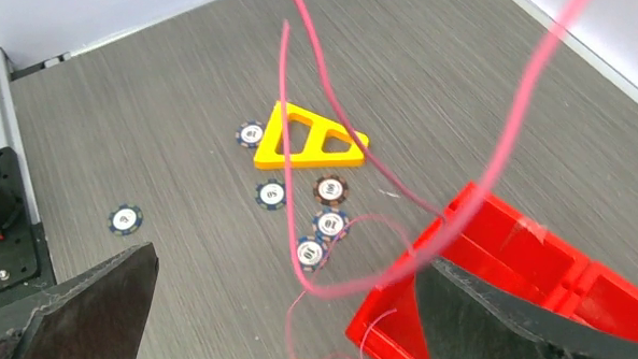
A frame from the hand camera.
> Does the TCP fall short of the red plastic bin at (515, 256) after 10 centimeters along its heading? Yes or no?
Yes
> I'm aiming for the red plastic bin at (515, 256): left or right from here?
Right
